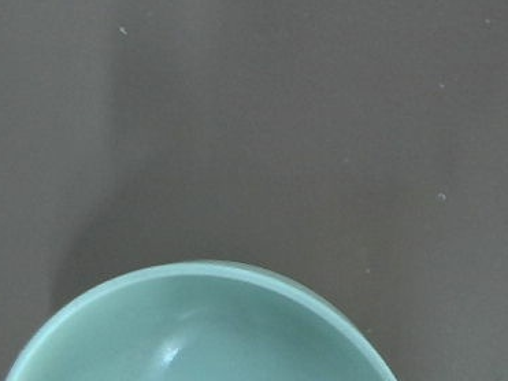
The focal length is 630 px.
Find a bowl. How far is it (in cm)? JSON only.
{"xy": [191, 354], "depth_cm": 23.7}
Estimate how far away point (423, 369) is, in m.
0.236
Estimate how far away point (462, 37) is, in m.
0.232
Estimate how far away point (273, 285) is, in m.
0.209
